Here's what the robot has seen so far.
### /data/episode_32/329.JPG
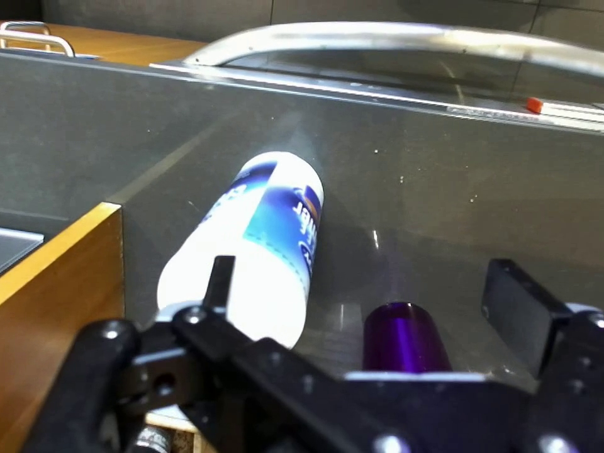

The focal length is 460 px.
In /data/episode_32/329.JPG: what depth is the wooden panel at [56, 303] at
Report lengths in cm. 33
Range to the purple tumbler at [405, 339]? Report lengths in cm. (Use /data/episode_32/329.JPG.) 38
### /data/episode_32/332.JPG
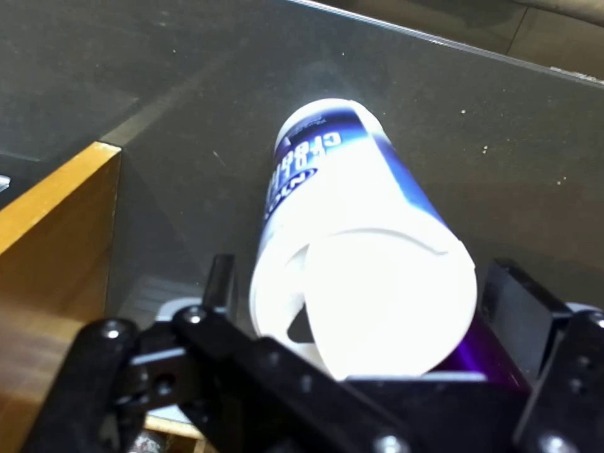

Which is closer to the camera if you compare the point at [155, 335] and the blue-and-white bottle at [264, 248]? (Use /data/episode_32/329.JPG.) point at [155, 335]
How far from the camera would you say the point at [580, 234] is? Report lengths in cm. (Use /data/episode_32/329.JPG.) 38
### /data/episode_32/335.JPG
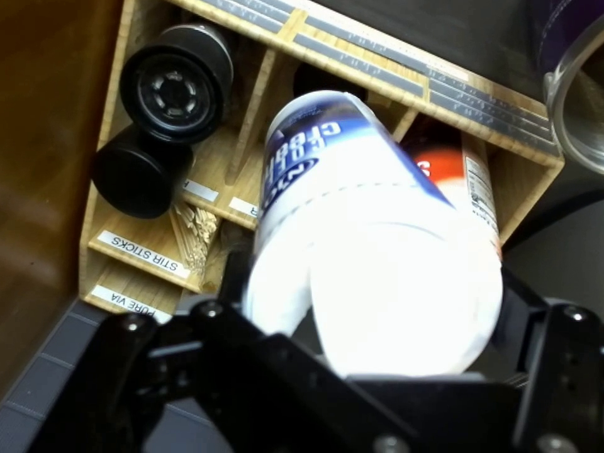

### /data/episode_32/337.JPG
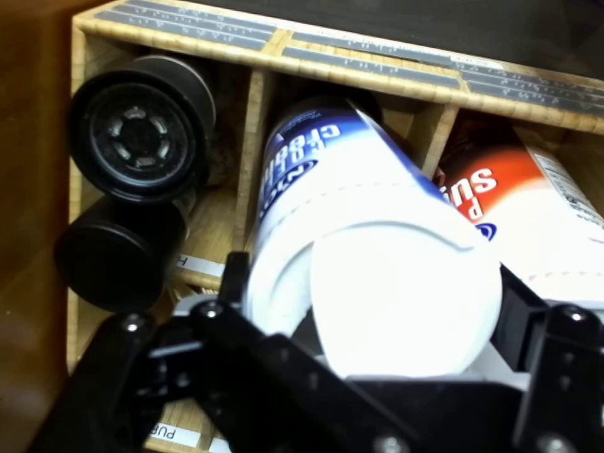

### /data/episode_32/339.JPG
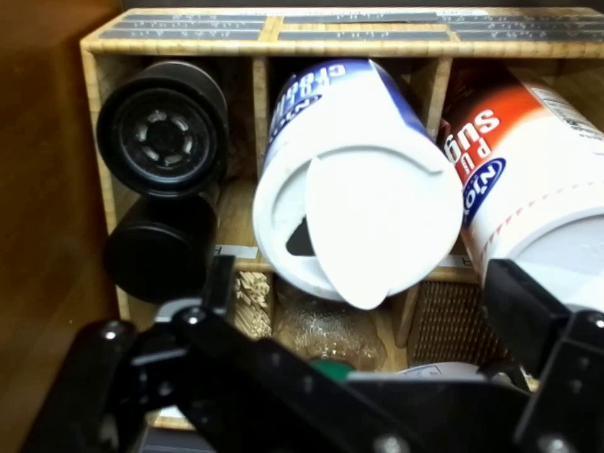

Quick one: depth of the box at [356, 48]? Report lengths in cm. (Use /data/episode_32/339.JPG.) 24
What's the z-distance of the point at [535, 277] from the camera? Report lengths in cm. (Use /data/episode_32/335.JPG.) 37
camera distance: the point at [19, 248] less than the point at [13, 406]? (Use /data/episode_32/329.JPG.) no
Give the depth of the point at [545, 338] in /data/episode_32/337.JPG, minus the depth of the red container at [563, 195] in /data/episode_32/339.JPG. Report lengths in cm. -7
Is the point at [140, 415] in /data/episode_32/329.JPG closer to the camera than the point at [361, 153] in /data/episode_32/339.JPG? yes
